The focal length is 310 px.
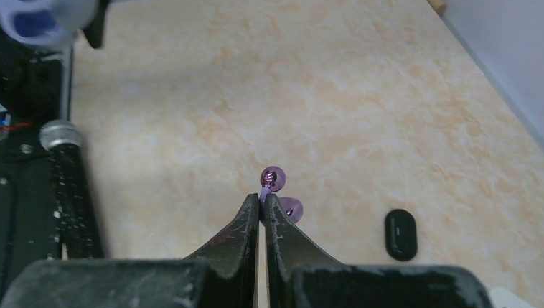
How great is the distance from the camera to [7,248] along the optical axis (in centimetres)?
39.3

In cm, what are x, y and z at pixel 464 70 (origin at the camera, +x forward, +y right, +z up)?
(55.0, 34.3, 15.0)

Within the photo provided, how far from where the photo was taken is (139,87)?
529 millimetres

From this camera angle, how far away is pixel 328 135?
1.586 feet

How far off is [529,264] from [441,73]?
324 millimetres

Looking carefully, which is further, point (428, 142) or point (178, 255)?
point (428, 142)

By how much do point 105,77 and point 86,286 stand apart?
59.4 cm

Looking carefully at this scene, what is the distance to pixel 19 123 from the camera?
1.576ft

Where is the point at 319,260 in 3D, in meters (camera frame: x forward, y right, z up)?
(0.074, 0.011, -0.026)

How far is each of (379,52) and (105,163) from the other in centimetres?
49.9

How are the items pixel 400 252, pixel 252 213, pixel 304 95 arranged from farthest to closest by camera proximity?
pixel 304 95 → pixel 400 252 → pixel 252 213

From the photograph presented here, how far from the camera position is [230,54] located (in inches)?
22.29

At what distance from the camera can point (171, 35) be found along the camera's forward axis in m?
0.591

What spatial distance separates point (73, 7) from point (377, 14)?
0.615 meters

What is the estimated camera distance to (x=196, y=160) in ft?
1.515

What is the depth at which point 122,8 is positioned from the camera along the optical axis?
0.628m

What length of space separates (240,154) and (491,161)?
377mm

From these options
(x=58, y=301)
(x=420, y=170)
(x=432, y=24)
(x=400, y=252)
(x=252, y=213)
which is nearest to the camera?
(x=58, y=301)

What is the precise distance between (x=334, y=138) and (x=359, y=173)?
0.223ft

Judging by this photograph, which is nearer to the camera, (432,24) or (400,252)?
(400,252)

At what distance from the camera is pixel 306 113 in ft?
1.649

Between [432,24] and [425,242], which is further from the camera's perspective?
[432,24]

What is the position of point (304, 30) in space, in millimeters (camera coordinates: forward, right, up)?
(597, 63, 236)
